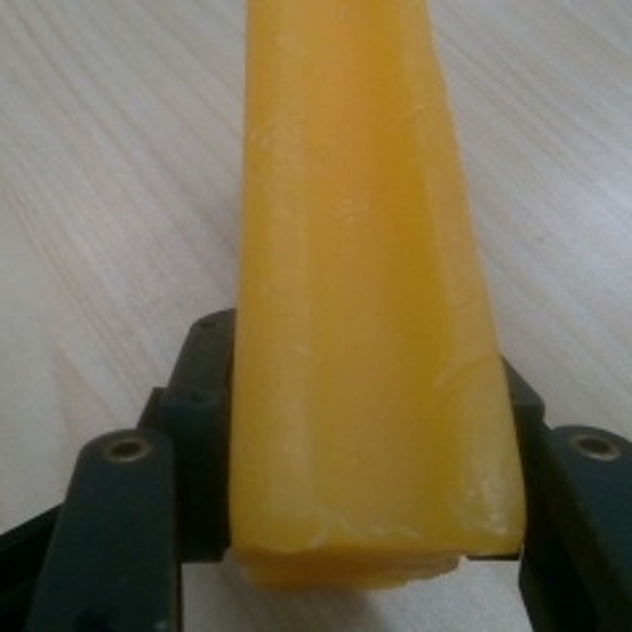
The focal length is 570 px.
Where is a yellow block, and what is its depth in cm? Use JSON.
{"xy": [375, 467], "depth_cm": 6.5}
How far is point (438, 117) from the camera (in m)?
0.086
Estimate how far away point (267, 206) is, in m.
0.079
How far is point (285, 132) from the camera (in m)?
0.084
